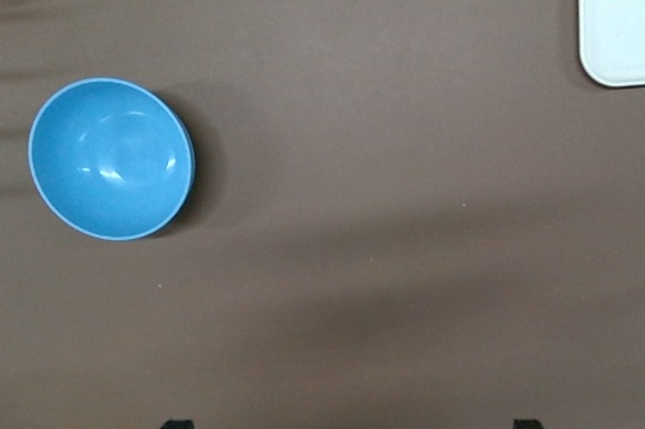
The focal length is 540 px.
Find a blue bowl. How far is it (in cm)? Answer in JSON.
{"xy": [111, 153], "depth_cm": 48.0}
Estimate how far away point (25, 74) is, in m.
0.478
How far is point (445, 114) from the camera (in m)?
0.488
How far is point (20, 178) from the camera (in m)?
0.496
